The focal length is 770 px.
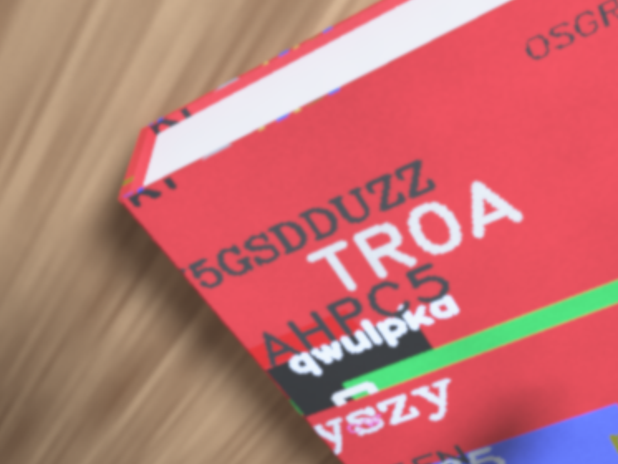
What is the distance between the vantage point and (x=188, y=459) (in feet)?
0.622

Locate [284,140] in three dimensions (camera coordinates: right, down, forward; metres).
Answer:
(-0.004, -0.013, 0.110)

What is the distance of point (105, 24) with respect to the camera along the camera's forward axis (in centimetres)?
12.2

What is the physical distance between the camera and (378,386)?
14.1 centimetres

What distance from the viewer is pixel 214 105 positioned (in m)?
0.129

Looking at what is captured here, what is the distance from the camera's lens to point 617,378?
141mm

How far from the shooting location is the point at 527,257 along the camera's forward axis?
0.405 feet

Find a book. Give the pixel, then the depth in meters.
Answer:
(527, 214), 0.118 meters

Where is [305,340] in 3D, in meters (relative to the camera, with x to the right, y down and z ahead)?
(-0.001, 0.019, 0.134)

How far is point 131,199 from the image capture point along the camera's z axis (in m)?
0.115

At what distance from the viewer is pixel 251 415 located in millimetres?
180
